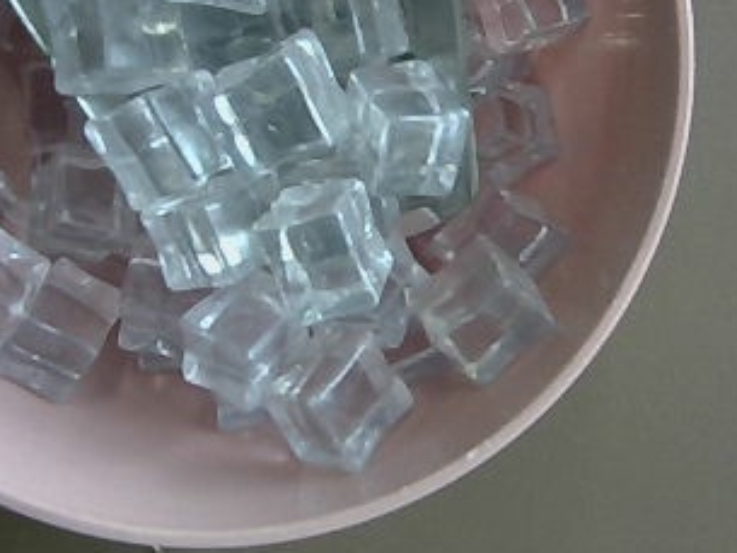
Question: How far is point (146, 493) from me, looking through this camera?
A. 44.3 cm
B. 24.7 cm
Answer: B

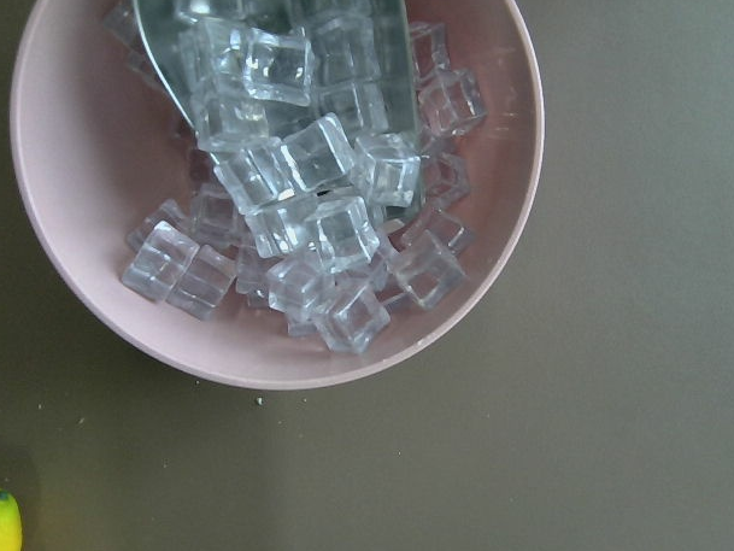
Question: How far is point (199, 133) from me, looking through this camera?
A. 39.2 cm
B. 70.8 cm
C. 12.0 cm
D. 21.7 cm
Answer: D

